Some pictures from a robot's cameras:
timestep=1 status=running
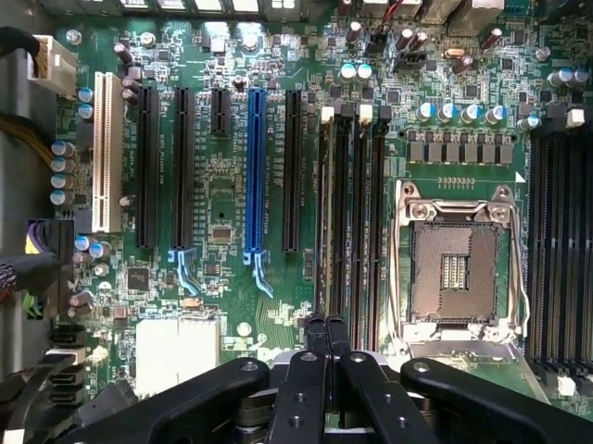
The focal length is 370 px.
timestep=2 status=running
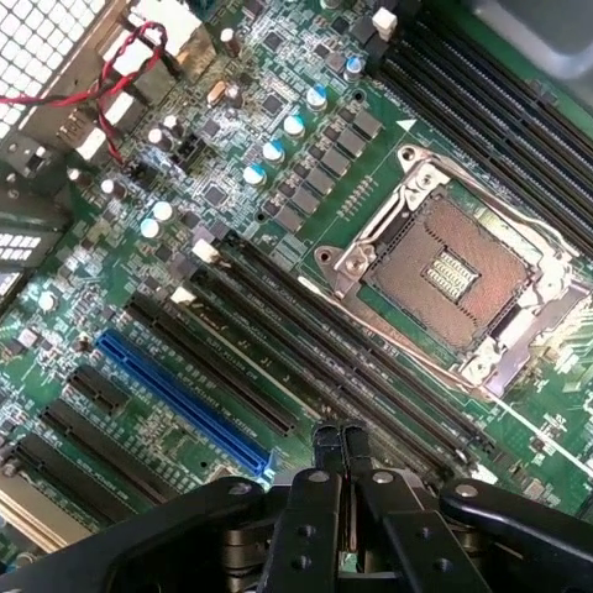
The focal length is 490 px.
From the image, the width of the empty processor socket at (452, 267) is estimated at 58 millimetres.
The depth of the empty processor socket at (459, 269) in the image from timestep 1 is 210 millimetres.
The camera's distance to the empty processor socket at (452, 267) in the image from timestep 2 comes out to 210 millimetres.
